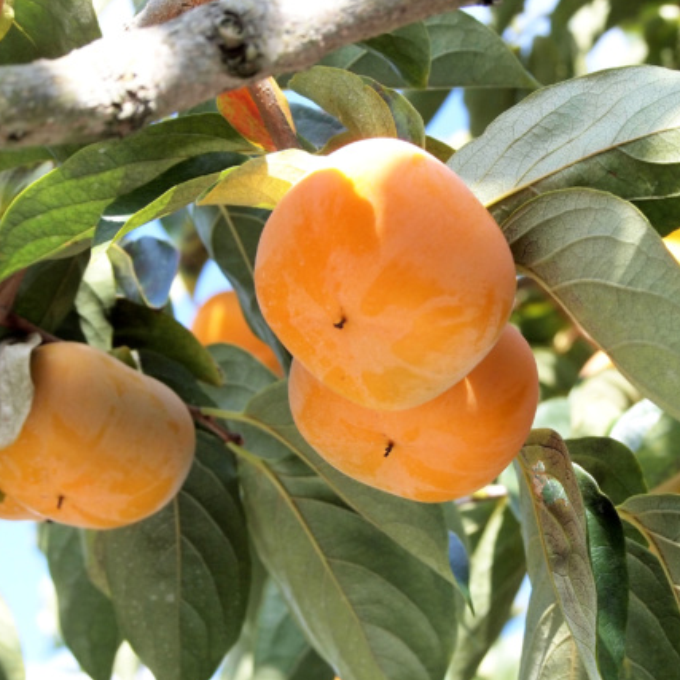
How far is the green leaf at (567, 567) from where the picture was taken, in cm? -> 54.0 centimetres.
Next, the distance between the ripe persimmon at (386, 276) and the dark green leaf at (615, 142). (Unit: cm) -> 9.9 centimetres.
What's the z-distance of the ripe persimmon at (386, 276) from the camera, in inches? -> 18.6 inches.
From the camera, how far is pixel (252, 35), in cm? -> 41.8 centimetres.
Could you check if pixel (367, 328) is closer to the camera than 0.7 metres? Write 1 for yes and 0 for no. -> 1
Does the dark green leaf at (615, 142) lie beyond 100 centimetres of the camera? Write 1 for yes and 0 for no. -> 0
